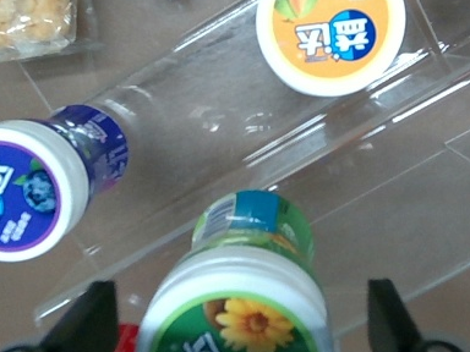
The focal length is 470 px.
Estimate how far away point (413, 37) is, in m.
0.337
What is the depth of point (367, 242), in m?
0.364
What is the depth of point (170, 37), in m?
0.341
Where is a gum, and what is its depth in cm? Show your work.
Pixel: (238, 344)
Endpoints: (149, 304), (326, 304)
Size in the image = 326 - 149 = 177 px
Actual size ≈ 4.8 cm
Depth = focal length × actual size / size in the image = 470 × 4.8 / 177 = 12.7 cm
